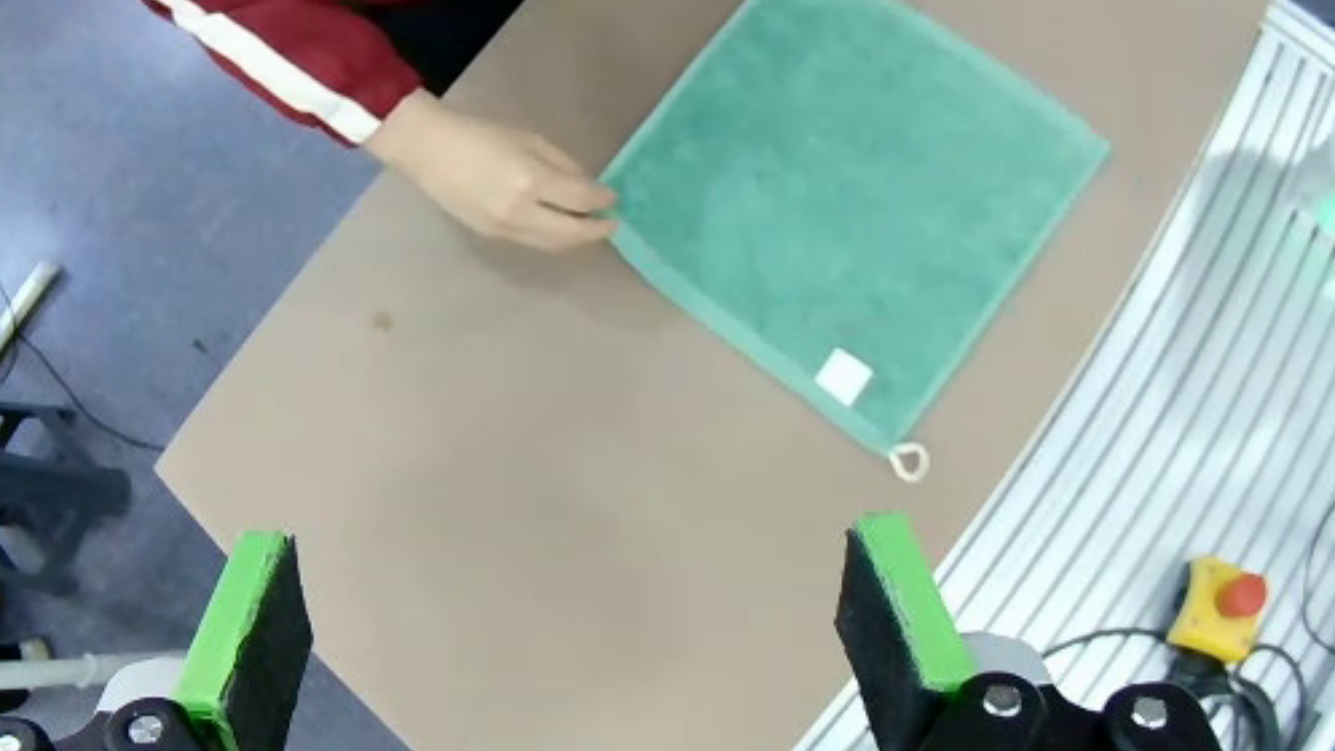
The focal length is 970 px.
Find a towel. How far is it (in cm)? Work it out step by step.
Position in the image: (856, 183)
Endpoints: (689, 68), (1001, 304)
Apparent size = √((1001 − 689)² + (304 − 68)²) = 391 px
Real size ≈ 32.2 cm
Distance from the camera = focal length × real size ÷ apparent size = 970 × 32.2 ÷ 391 = 79.9 cm
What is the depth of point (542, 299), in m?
0.824
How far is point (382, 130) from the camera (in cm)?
69.7
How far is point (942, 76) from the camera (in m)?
0.756
